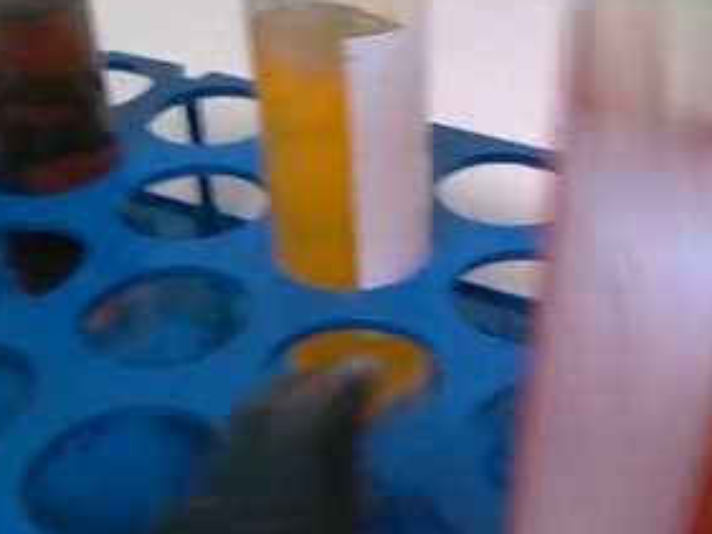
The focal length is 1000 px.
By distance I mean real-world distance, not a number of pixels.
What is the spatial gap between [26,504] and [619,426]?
0.296 feet

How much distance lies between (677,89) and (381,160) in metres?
0.09

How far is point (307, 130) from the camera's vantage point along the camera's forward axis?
165 millimetres

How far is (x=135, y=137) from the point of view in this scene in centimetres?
22.3

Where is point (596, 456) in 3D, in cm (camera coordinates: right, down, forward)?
(2.2, 1.7, 8.7)

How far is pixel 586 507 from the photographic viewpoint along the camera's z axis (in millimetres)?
90

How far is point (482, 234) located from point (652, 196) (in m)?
0.11

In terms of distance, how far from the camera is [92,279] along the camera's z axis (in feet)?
0.60

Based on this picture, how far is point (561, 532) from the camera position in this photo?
0.09 metres

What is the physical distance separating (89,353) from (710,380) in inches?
4.39

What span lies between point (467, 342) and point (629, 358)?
0.08 meters

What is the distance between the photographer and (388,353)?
170 mm

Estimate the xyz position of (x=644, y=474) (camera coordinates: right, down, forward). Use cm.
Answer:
(2.6, 1.8, 8.6)

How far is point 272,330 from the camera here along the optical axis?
17.0 centimetres

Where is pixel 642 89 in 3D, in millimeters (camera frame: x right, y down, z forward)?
(22, -14, 76)

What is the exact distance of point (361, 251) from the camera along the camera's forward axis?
175 mm

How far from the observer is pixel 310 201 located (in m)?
0.17
